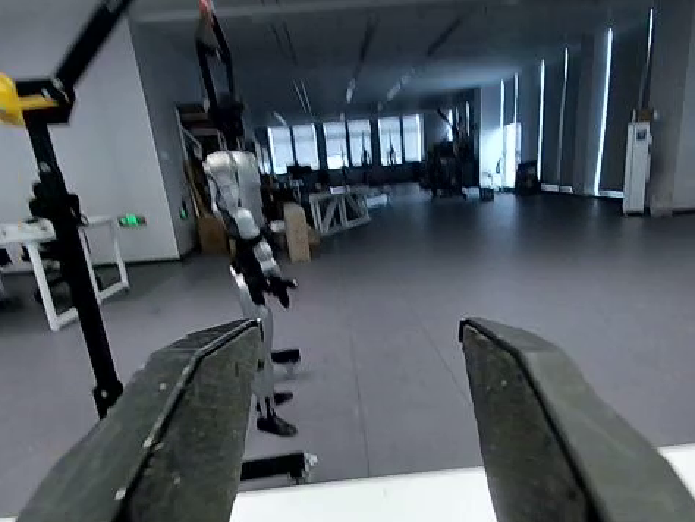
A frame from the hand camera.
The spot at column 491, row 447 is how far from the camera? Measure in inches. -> 3.1in.
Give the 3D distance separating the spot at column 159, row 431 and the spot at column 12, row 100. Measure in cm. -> 174.6cm.
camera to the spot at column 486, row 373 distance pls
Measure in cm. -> 8.3cm.
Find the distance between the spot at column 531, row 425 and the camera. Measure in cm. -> 6.3cm.
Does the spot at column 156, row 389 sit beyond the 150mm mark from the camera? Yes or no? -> No.
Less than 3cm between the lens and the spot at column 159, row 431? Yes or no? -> No.
